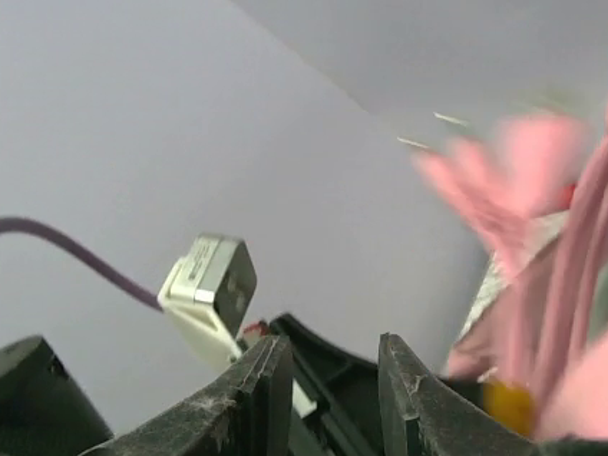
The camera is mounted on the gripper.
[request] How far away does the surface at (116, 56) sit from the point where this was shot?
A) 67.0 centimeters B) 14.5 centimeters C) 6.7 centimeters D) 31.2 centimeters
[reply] A) 67.0 centimeters
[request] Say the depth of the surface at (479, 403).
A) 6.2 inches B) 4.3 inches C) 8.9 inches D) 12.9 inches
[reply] C) 8.9 inches
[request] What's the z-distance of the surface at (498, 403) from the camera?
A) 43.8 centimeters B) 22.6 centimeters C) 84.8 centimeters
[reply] B) 22.6 centimeters
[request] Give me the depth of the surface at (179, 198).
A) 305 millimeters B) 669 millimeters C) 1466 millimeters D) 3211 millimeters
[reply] B) 669 millimeters
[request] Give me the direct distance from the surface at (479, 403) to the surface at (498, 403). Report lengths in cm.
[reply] 0.8 centimeters.
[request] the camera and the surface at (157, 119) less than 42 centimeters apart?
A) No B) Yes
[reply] A) No
